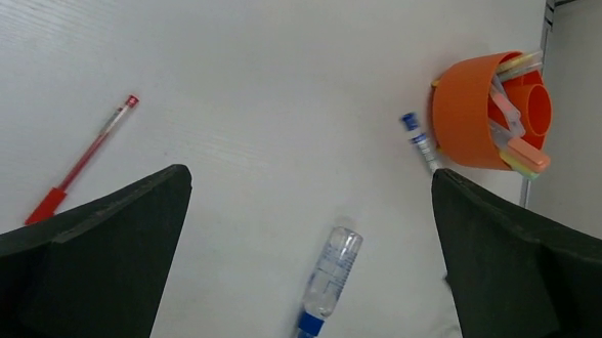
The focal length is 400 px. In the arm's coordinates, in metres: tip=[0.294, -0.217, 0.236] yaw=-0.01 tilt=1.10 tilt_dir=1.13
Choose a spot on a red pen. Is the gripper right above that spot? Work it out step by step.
Red pen: pixel (48, 205)
Spot straight below the gripper: (144, 161)
Error right in the image: about -0.063 m
Error up in the image: about -0.030 m
Image right, in the arm's axes = (cos(yaw), sin(yaw)) = (cos(-0.01), sin(-0.01)) = (1.000, -0.010)
Image up, in the arm's axes = (-sin(yaw), cos(yaw)) = (0.010, 1.000)
Move = error right * image right + error up * image up = -0.063 * (1.000, -0.010) + (-0.030) * (0.010, 1.000) = (-0.063, -0.029) m
New position = tip + move = (0.294, -0.217) + (-0.063, -0.029) = (0.231, -0.246) m
Length of the move = sqrt((-0.063)^2 + (-0.029)^2) = 0.069 m
Lined up (within 0.02 m)? 0.069 >= 0.02, so no
